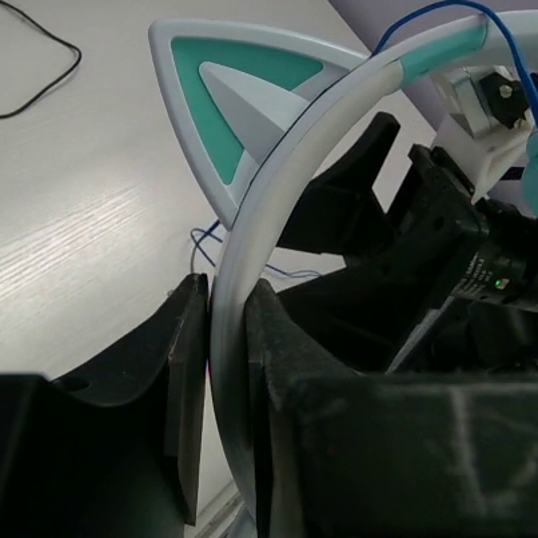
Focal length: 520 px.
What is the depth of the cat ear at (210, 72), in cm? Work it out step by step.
Real span ~ 4.0 cm
Edges: (152, 25), (285, 132)
Span in the image = sqrt((285 - 152)**2 + (132 - 25)**2) = 171 px
Depth = focal length * real span / span in the image = 520 * 4.0 / 171 = 12.2 cm
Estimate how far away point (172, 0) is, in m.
0.667
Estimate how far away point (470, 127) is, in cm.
25.1
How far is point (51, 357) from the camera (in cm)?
43.4
